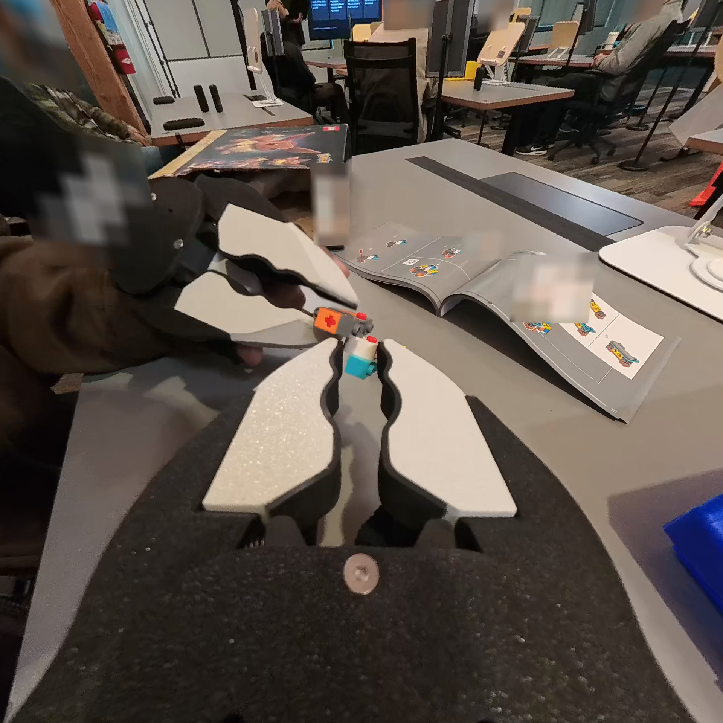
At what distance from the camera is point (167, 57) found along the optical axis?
4.573m

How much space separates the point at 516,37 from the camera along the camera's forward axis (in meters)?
2.078

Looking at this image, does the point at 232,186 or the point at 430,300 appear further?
the point at 430,300

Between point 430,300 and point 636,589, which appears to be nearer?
point 636,589

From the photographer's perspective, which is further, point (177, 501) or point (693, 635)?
point (693, 635)

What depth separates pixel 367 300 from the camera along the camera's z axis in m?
0.330

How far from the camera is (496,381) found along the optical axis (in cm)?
25.0

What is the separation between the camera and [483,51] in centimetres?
228.5

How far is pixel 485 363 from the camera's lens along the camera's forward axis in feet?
0.863

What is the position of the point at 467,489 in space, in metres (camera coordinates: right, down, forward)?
(0.024, 0.029, 0.068)

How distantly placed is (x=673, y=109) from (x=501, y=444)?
6944mm

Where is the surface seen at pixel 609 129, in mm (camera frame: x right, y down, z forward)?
(3118, -2915, 3809)

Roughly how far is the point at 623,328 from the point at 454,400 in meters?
0.280

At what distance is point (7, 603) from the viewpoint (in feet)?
0.521

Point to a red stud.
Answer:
(372, 340)

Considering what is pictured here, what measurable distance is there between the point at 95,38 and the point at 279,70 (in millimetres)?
1926

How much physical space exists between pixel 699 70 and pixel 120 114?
6.552 m

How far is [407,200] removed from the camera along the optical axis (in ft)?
1.668

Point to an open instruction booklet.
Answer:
(504,308)

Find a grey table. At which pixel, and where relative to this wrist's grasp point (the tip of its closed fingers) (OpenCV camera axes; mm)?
[444, 200], offset (138, -259, 357)
